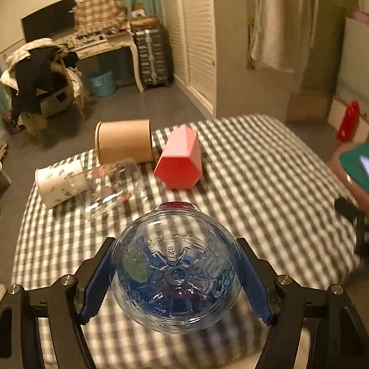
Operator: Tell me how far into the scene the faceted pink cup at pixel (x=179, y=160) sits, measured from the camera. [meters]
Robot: 0.26
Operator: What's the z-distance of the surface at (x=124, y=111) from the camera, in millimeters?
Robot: 1657
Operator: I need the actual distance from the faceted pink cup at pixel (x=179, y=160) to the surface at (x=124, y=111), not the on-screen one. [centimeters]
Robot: 163
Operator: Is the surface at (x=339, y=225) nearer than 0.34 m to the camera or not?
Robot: yes
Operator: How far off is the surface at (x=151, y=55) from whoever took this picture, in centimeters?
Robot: 170
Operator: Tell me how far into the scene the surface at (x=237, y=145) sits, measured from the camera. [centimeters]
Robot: 36
